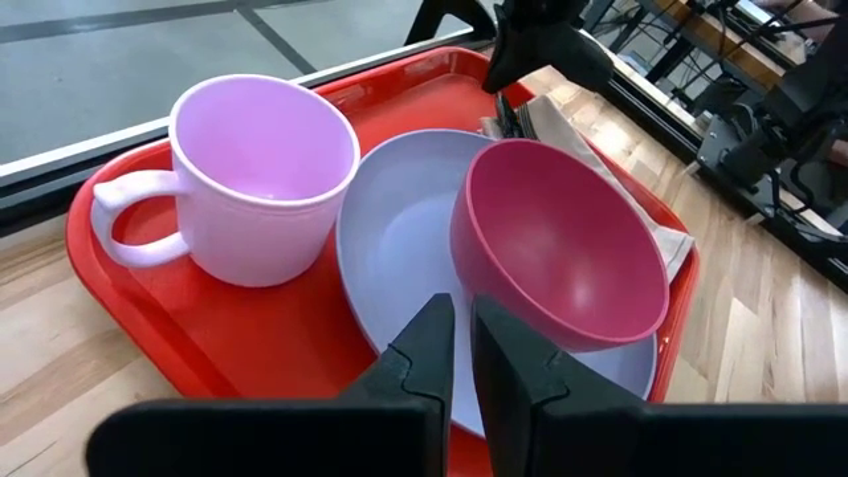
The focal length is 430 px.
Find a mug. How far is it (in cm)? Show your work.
Location: (263, 138)
Edges: (209, 273), (242, 75)
Size in the image = √((242 - 209)² + (273 - 75)²) = 201 px
Physical size ≈ 10.7 cm
Distance = focal length · physical size / size in the image = 430 · 10.7 / 201 = 22.9 cm
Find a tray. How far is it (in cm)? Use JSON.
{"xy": [240, 342], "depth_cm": 23.7}
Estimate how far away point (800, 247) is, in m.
0.573
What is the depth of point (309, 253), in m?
0.244
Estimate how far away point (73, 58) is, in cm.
133.0
